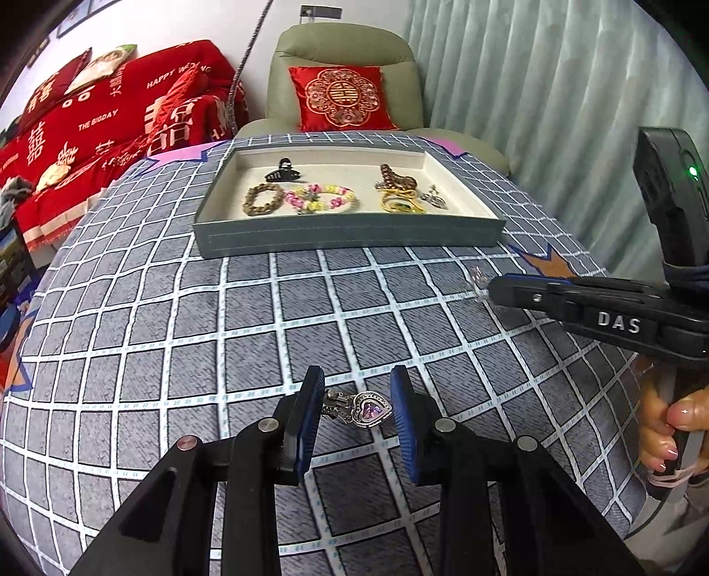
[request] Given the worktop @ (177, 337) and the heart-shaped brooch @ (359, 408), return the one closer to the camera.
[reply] The heart-shaped brooch
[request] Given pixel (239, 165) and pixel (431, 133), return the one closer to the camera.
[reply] Pixel (239, 165)
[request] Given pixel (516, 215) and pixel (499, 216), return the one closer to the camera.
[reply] Pixel (499, 216)
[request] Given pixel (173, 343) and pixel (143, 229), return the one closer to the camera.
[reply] Pixel (173, 343)
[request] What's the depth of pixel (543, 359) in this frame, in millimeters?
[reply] 174 millimetres
